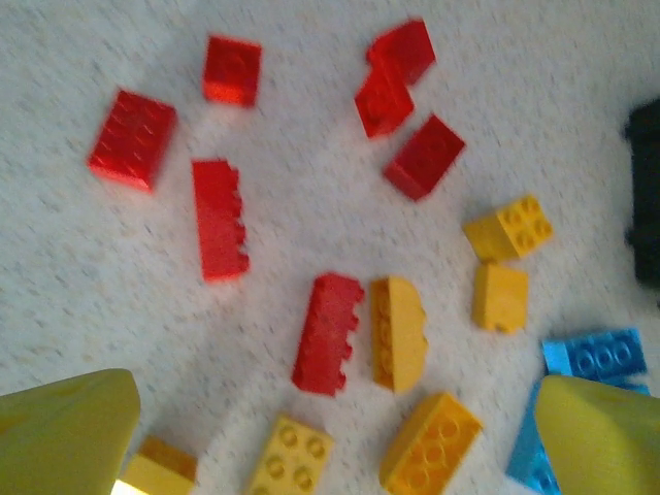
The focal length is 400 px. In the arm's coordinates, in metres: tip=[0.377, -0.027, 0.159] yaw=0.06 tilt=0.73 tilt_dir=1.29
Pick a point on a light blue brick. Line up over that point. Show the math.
Light blue brick: at (596, 354)
Spot straight below the gripper: (264, 357)
Error right in the picture ≈ 0.214 m
Error up in the picture ≈ 0.000 m
Picture right, in the arm's axes = (cos(yaw), sin(yaw)) = (cos(0.06), sin(0.06)) = (0.998, 0.060)
Picture up, in the arm's axes = (-sin(yaw), cos(yaw)) = (-0.060, 0.998)
Move = error right * picture right + error up * picture up = 0.214 * (0.998, 0.060) + 0.000 * (-0.060, 0.998) = (0.214, 0.013) m
Target = tip + move = (0.377, -0.027) + (0.214, 0.013) = (0.591, -0.014) m
Distance to move = sqrt(0.214^2 + 0.013^2) = 0.214 m
Lined up already (within 0.02 m)? 0.214 >= 0.02, so no
